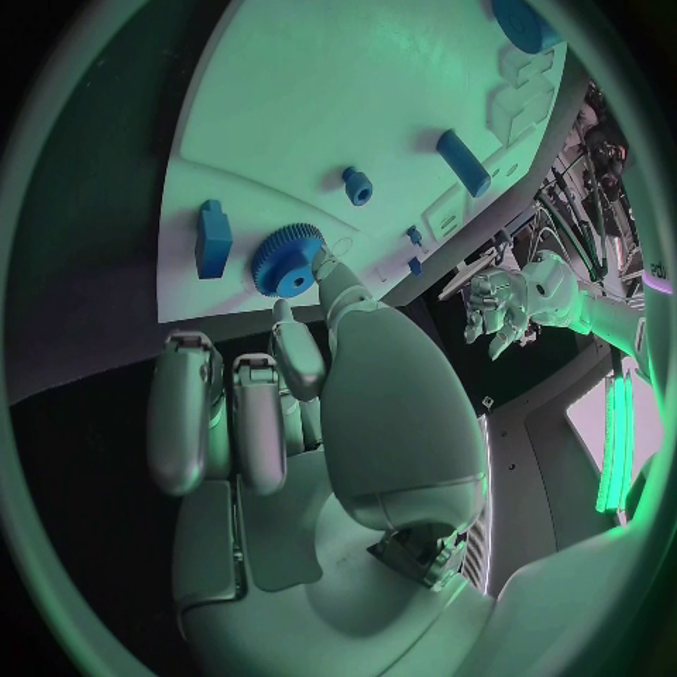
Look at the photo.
What's the camera depth reading for the gear at [285, 261]? A rough figure will do.
Answer: About 12 cm from the camera.
How far does the camera sit from the surface at [366, 264]? A rough figure will do.
Answer: That's 23 cm.
How much farther off is the surface at [230, 323] than the surface at [333, 155]? A rough figure will do.
Answer: Around 11 cm, I think.
camera to the surface at [353, 144] distance pls
A rough figure will do.
Answer: The depth is 7 cm.
For the surface at [263, 250] and the surface at [209, 215], whose distance to the camera is larger?
Answer: The surface at [263, 250] is further.
I'd like the distance from the camera to the surface at [305, 212]. A rough figure will do.
Answer: 11 cm from the camera.
how far is it the surface at [353, 144] to the surface at [263, 250]
A rough figure will do.
Answer: roughly 7 cm
